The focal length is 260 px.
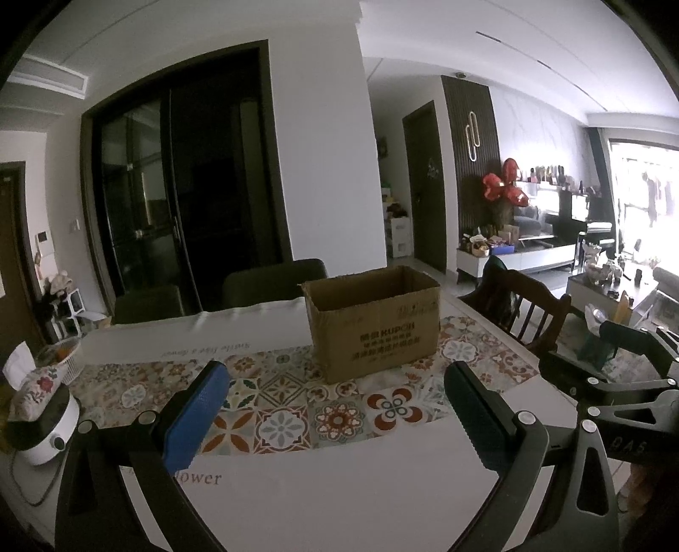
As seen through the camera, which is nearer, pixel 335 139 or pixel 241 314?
pixel 241 314

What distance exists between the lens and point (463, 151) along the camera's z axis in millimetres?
2180

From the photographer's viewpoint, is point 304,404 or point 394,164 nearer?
point 304,404

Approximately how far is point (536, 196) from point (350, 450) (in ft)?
11.526

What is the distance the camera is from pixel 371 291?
0.561m

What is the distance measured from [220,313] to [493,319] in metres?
0.910

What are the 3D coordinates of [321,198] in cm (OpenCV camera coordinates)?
(-8.9, -53.5, 147.7)

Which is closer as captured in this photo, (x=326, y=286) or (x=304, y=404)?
(x=304, y=404)

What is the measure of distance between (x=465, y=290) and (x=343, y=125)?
1941mm

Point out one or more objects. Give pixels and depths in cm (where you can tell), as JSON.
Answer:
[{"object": "floral cloth pouch", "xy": [34, 387]}, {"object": "white round appliance", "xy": [43, 429]}, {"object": "small white basket", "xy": [64, 353]}, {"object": "patterned floral tile-print runner", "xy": [289, 404], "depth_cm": 41.3}]

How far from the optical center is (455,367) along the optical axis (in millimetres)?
99

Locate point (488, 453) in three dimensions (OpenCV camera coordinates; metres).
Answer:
(0.052, 0.056, 0.065)

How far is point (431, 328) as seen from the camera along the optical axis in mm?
460

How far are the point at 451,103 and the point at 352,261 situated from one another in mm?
2063

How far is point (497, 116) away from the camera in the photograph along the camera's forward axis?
206.3 cm

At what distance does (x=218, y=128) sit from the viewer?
52.96 inches

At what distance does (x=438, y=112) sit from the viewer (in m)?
2.203

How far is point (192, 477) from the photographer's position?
259 mm
